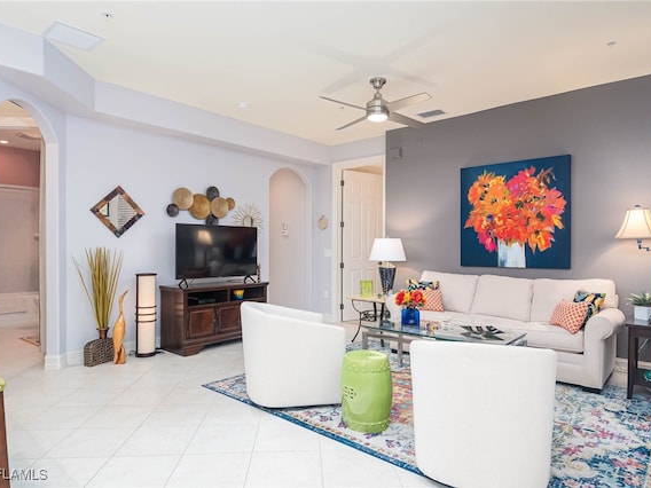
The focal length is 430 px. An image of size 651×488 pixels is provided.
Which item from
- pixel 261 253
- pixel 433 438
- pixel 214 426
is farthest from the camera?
pixel 261 253

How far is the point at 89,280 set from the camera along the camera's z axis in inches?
176

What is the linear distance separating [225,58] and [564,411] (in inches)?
152

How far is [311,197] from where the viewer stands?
6.99m

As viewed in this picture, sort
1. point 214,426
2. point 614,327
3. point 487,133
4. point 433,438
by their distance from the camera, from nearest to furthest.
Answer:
1. point 433,438
2. point 214,426
3. point 614,327
4. point 487,133

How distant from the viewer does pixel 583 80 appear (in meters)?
4.05

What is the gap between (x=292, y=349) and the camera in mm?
2961

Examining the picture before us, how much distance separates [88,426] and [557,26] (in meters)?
4.24

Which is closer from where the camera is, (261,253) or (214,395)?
(214,395)

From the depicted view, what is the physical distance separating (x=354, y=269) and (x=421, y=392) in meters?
4.90

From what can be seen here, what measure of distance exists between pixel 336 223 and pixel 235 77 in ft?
10.3

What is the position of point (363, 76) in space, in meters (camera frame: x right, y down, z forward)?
(0.36, -1.56, 3.98)

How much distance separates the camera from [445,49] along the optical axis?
3.43 meters

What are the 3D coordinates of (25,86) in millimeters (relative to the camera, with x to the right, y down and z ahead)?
(-2462, -1295, 3580)

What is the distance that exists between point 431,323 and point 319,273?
3260mm

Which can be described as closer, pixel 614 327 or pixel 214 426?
pixel 214 426

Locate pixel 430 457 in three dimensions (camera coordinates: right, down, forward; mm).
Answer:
(517, 1052, 2101)

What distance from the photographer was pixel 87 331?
14.6ft

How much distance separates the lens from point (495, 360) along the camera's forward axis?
6.16 ft

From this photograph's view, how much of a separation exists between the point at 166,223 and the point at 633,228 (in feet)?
15.7

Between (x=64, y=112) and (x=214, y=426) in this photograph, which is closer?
(x=214, y=426)

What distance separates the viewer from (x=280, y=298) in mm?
7245

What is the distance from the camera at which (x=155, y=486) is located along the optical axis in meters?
2.15
